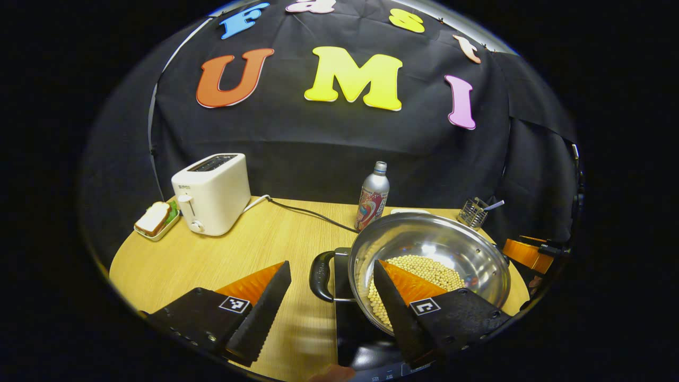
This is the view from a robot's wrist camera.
[INFO] est. distance point (437, 297) to point (328, 175) (cm): 57.3
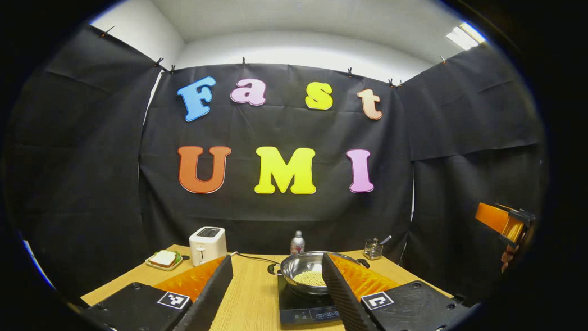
[INFO] est. distance point (178, 282) to point (299, 224) (cm): 93.9
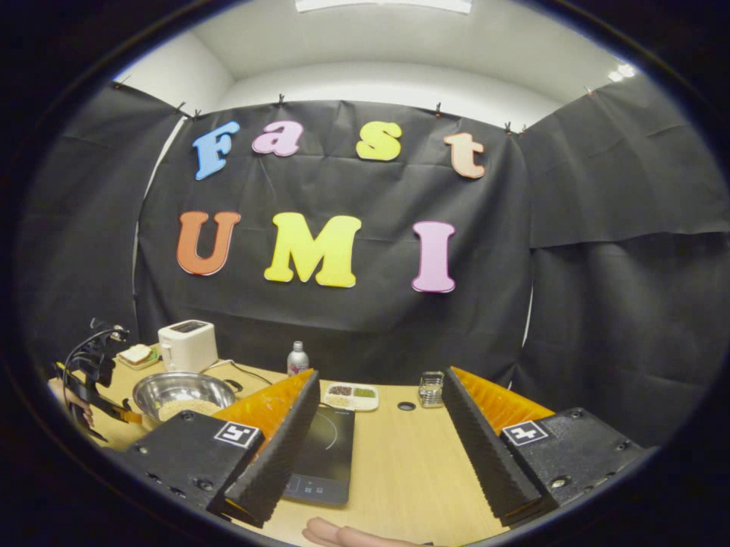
[INFO] est. distance point (344, 295) to point (421, 256) (cm): 34.8
